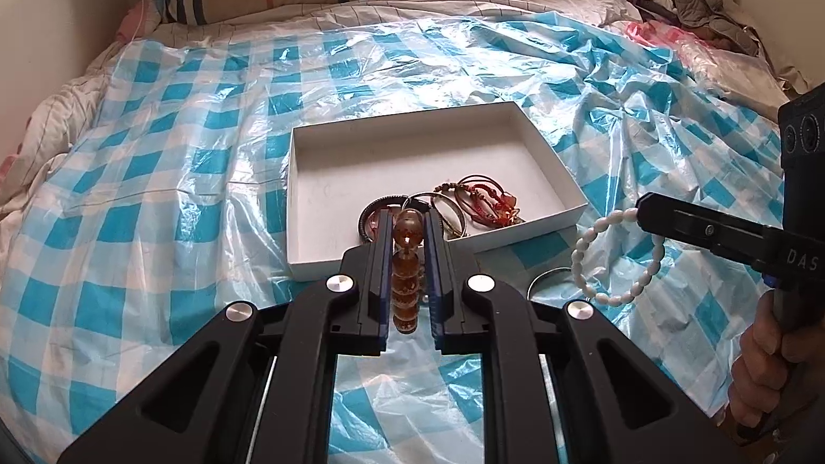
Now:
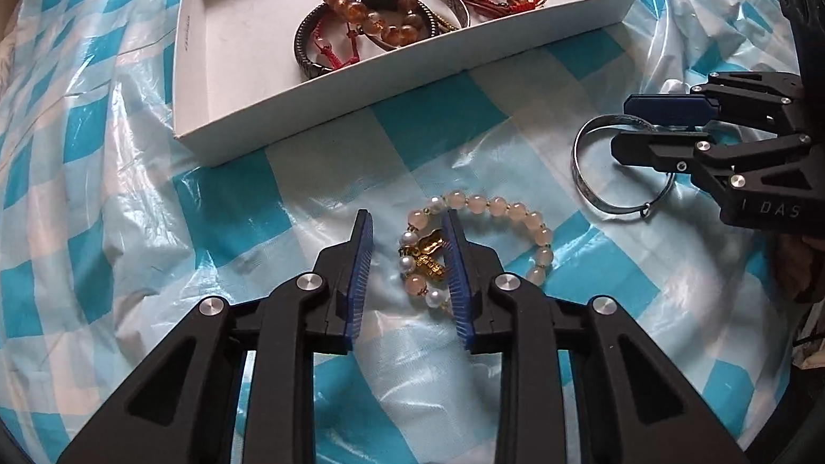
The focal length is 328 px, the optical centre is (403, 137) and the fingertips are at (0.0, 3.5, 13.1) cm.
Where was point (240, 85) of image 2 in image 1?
[320, 238]
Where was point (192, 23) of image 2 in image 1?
[293, 185]
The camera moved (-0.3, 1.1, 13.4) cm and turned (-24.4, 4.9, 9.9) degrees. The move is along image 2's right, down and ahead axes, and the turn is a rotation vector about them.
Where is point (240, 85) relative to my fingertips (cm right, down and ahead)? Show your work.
Same point in image 1: (320, 238)
Lens distortion: too large to triangulate
Estimated depth ~ 17.2 cm
Right of the camera ~ -9.4 cm
Down from the camera ~ -3.0 cm
From the fingertips = (right, down, depth) - fingertips = (-9.4, -3.0, 17.2) - (0.0, 3.5, 13.1) = (-9.4, -6.5, 4.1) cm
Would the fingertips close on that exact spot? no
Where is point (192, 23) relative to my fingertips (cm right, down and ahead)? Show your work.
Same point in image 1: (293, 185)
Lens distortion: too large to triangulate
Estimated depth ~ 17.5 cm
Right of the camera ~ -13.9 cm
Down from the camera ~ -7.6 cm
From the fingertips = (right, down, depth) - fingertips = (-13.9, -7.6, 17.5) - (0.0, 3.5, 13.1) = (-13.9, -11.1, 4.4) cm
Would the fingertips close on that exact spot? no
